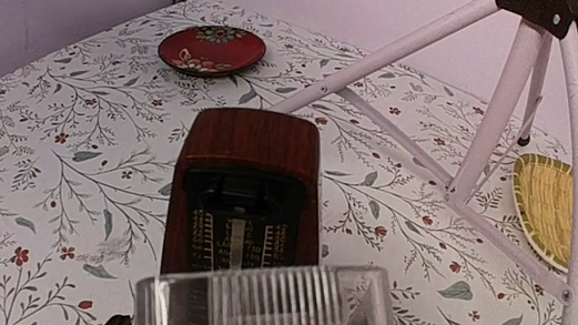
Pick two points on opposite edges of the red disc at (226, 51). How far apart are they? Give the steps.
Actual span ~ 15.5 cm
Edges: (159, 51), (264, 51)
Span in pixels = 264 - 159 = 105 px
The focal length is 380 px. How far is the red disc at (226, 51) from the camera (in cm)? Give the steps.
Distance = focal length * actual span / span in pixels = 380 * 15.5 / 105 = 56.1 cm
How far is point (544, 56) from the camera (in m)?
0.232
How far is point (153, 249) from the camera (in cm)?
30.1
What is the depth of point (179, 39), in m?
0.576
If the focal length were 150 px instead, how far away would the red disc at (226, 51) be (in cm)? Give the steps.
Distance = focal length * actual span / span in pixels = 150 * 15.5 / 105 = 22.1 cm
